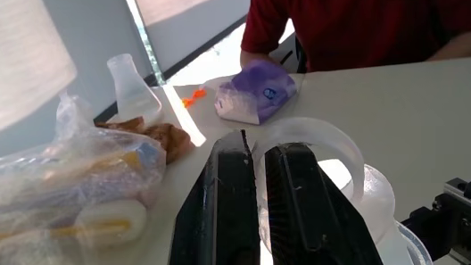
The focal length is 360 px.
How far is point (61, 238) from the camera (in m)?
0.373
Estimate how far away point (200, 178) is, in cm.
7.8
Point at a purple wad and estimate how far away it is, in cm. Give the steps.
Pixel: (258, 91)
Edges: (223, 118), (285, 71)
Span in the image = √((285 - 223)² + (118 - 71)²) = 78 px
Physical span ≈ 14.0 cm
Distance from the camera = focal length · physical span / span in the image = 360 · 14.0 / 78 = 64.6 cm
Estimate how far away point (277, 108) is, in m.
0.602
